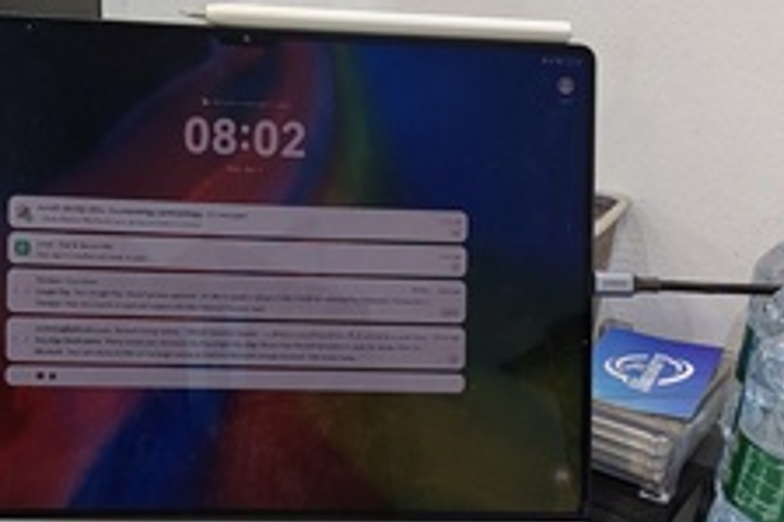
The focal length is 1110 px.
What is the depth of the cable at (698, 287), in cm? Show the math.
Endpoints: (594, 284), (780, 285)
Actual size: about 7.7 cm
Apparent size = sqrt((780 - 594)^2 + (285 - 284)^2) = 186 px
Depth = focal length * actual size / apparent size = 1110 * 7.7 / 186 = 46.0 cm
